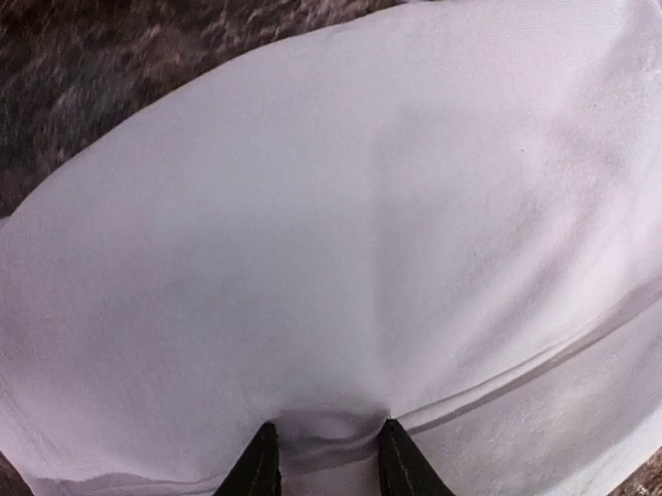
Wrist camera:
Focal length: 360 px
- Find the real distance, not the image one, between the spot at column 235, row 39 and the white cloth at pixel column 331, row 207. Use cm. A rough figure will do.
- Somewhere around 5 cm.
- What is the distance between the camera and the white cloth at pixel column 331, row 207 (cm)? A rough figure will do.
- Looks like 8 cm.
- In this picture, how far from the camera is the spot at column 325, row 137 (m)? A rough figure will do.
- The spot at column 325, row 137 sits about 0.08 m away.
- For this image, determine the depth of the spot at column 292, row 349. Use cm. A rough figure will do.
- Roughly 9 cm from the viewpoint.
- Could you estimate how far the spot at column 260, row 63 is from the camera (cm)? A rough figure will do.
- Roughly 8 cm.
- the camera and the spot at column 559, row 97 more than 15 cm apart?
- nope
